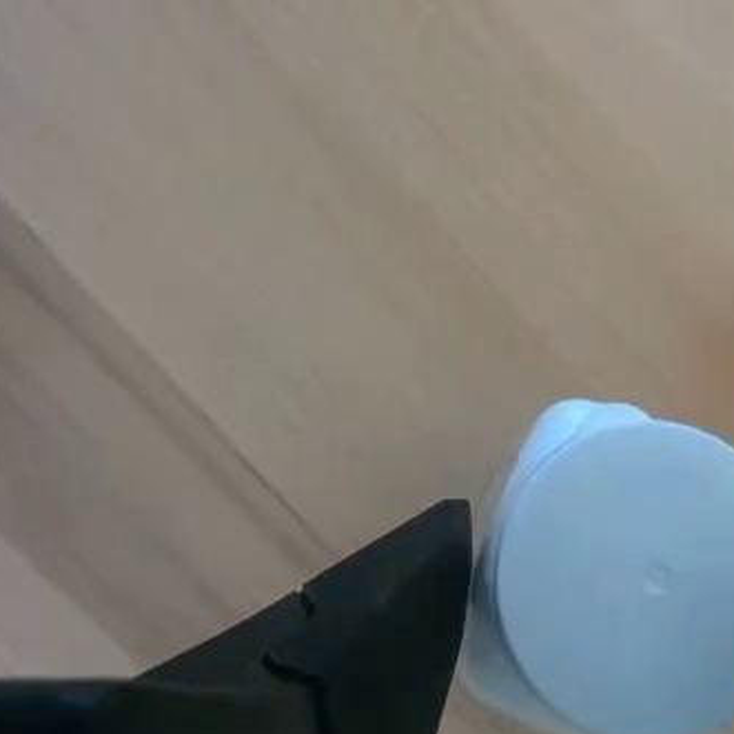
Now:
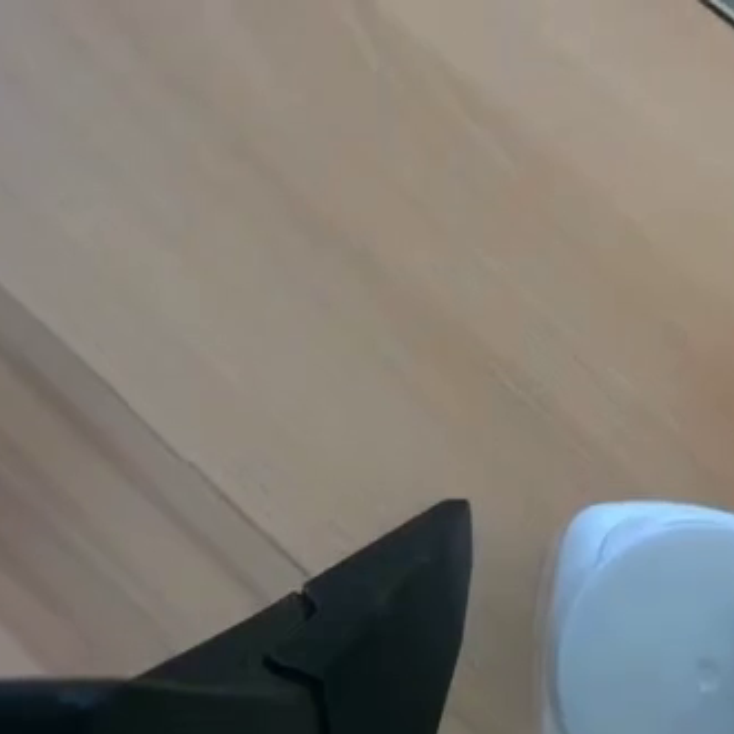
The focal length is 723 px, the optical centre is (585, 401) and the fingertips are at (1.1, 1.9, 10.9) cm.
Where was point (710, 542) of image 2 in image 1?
[682, 445]
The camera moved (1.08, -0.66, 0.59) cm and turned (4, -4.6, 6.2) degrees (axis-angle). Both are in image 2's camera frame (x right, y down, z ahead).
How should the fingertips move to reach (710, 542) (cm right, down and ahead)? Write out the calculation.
Same point in image 1: (682, 445)
Lens distortion: small
Without the rotation = (682, 445) rotated by (-4, 4.6, -6.2) degrees = (750, 483)
Parallax in y = 483 - 542 = -59 px
Pixels from centre = 483 - 401 = 82 px
Depth = (focal length × move down - pixels from centre × move ahead) / parallax = (723 × (-0.66) - 82 × 0.59) / (-59) = (-477.18 - 48.38) / (-59) = -525.56 / (-59) = 8.9 cm
Right of the camera = (x - centre x) × depth / focal length = (710 - 585) × 8.9 / 723 = 1.5 cm
Down from the camera = (y - centre y) × depth / focal length = (542 - 401) × 8.9 / 723 = 1.7 cm
Offset = (right, down, depth) - fingertips = (1.5, 1.7, 8.9) - (1.1, 1.9, 10.9) = (0.4, -0.2, -2.0) cm
Between the fingers? yes
